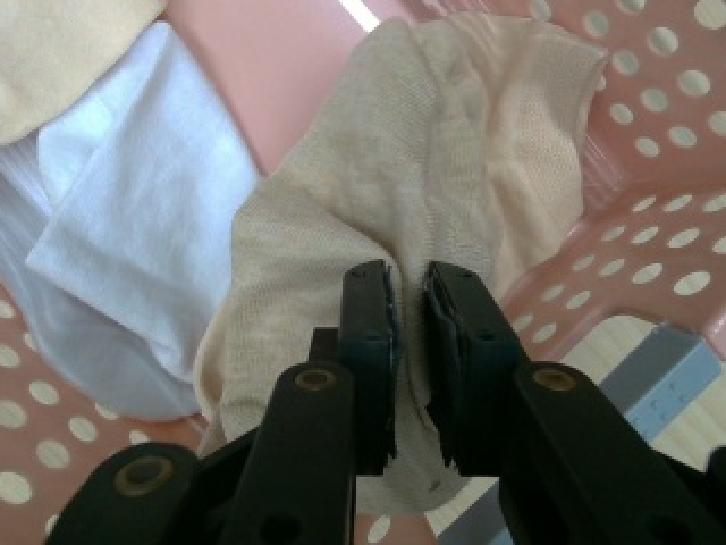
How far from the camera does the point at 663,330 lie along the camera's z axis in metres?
0.120

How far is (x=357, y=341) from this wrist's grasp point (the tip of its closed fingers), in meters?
0.037

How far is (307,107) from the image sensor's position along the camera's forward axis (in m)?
0.177

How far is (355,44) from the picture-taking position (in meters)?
0.177

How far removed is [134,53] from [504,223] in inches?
5.38

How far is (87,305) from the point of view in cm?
15.7

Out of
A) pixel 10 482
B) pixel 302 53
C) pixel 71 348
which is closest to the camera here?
pixel 10 482

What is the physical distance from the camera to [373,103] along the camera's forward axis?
12.7cm

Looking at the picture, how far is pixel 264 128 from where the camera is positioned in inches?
6.92

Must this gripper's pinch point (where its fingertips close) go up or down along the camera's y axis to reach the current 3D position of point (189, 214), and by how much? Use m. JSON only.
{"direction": "up", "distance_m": 0.026}

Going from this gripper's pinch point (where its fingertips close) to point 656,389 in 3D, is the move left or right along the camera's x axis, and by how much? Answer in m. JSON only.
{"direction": "right", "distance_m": 0.057}

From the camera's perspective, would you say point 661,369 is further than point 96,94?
No

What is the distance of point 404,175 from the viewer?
0.120 meters

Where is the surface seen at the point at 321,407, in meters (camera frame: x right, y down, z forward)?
(-0.006, 0.018, 0.065)

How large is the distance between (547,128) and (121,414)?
6.75 inches

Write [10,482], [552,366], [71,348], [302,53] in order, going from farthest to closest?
[302,53] → [71,348] → [10,482] → [552,366]

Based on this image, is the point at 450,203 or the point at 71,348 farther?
the point at 71,348

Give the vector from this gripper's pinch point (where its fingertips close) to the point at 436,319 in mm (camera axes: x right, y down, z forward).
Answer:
(4, 2, -22)

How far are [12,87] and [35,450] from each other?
0.104 metres

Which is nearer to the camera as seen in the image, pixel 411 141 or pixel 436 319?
pixel 436 319

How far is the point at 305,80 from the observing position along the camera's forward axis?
0.578 ft

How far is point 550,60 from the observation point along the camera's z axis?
16.1 centimetres

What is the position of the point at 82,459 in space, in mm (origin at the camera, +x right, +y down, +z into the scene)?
(-76, 51, 133)

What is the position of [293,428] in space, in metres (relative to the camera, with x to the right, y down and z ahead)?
(-0.009, 0.019, 0.061)

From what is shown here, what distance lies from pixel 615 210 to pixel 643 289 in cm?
5.6

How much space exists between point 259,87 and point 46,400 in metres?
0.120
